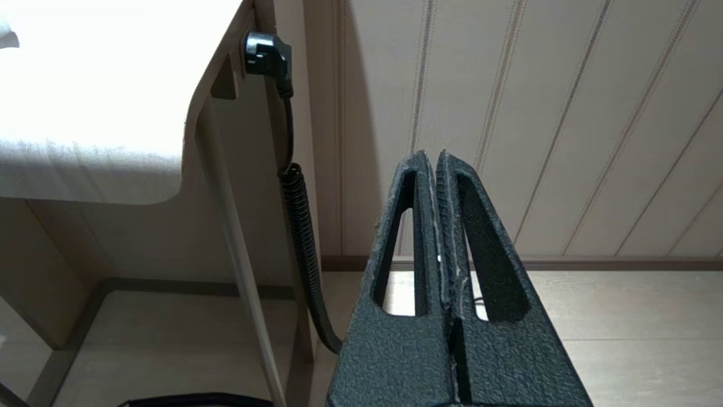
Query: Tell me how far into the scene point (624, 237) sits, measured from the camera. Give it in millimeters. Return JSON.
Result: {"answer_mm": 915}
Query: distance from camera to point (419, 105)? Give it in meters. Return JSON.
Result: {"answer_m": 0.708}
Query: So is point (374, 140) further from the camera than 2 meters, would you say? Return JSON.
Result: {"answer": false}
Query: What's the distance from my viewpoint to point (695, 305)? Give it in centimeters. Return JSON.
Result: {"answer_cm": 90.0}
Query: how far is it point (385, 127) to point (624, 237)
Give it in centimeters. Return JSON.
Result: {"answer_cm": 52.8}
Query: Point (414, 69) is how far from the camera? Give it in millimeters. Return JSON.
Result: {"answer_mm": 660}
